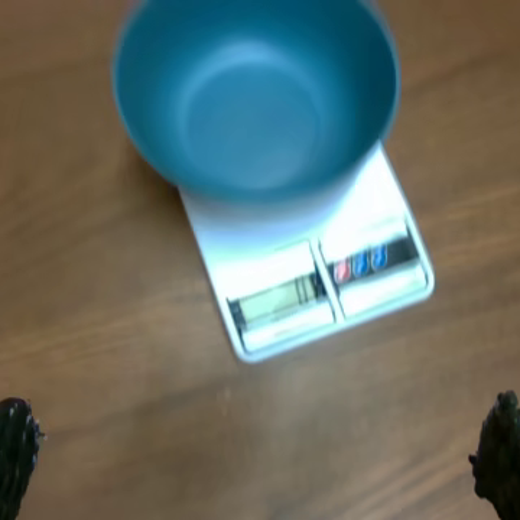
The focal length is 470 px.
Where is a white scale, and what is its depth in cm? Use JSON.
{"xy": [318, 266], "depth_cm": 33.2}
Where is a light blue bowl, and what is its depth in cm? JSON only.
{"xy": [257, 80], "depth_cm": 33.9}
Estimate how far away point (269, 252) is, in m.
0.33
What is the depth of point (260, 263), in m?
0.33
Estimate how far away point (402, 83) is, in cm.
39.1
